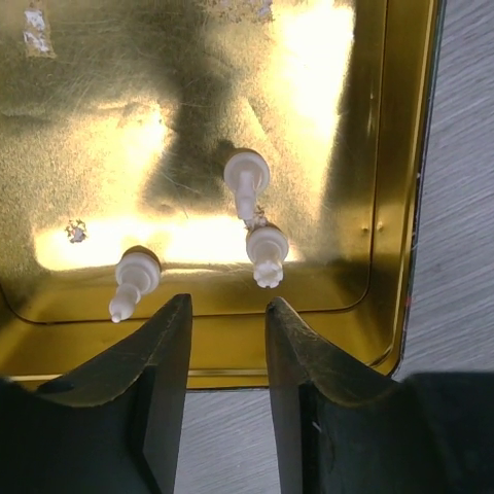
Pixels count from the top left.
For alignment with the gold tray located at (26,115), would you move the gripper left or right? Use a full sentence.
In the photo, the gold tray located at (26,115) is found to the left of the gripper.

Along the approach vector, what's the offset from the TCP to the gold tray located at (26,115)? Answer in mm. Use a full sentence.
To be level with the gold tray located at (26,115), the gripper must still advance 67 mm.

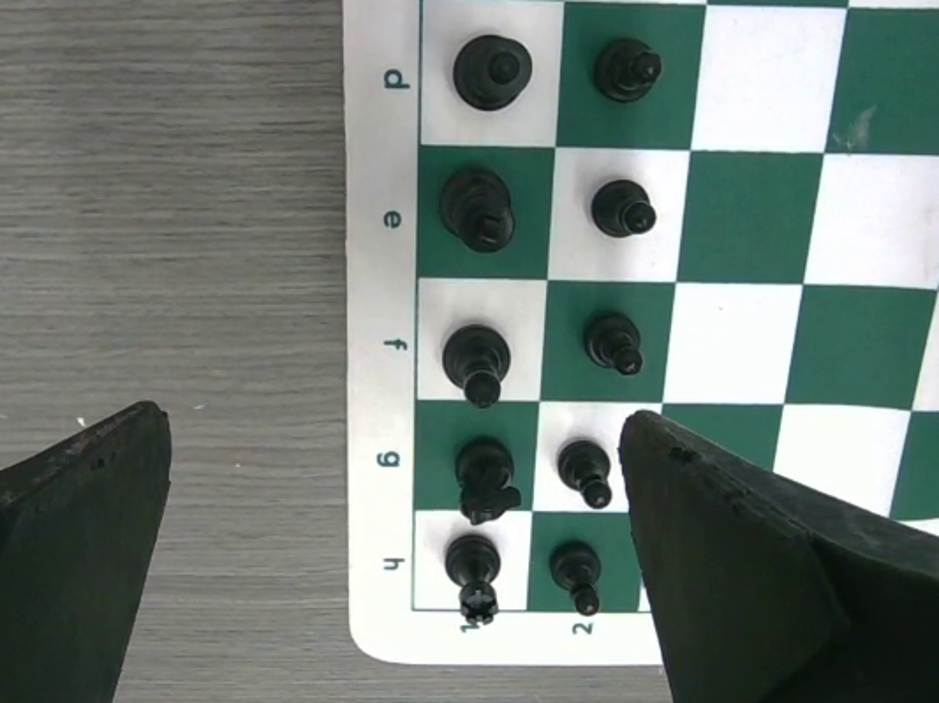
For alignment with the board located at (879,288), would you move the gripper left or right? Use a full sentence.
In the photo, the board located at (879,288) is found to the right of the gripper.

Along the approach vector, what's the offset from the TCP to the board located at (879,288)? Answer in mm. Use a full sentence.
To be level with the board located at (879,288), the gripper must still advance 67 mm.

